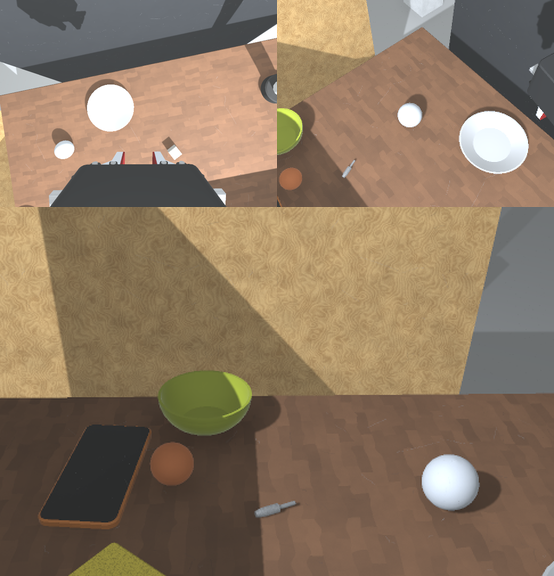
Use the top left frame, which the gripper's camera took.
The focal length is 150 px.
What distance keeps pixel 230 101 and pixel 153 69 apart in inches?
10.34

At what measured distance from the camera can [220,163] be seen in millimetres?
439

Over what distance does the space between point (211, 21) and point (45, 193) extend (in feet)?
2.68

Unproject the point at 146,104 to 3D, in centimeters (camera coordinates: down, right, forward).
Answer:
(0.4, 2.5, 46.1)

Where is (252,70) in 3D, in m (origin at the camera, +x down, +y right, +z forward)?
(-0.103, 0.359, 0.447)

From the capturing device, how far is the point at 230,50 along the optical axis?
45.4 cm

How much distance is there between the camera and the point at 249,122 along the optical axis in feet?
1.44

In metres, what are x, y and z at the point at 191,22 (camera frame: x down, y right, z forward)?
(-0.289, 0.189, 0.509)

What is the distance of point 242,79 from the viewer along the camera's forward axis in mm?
448

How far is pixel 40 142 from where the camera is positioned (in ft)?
1.56

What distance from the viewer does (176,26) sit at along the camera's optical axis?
518mm

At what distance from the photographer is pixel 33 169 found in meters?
0.47

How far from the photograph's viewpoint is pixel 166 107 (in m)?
0.46

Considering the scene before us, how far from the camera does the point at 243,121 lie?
44.2cm

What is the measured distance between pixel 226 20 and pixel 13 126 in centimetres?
83.9

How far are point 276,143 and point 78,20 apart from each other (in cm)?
67.9
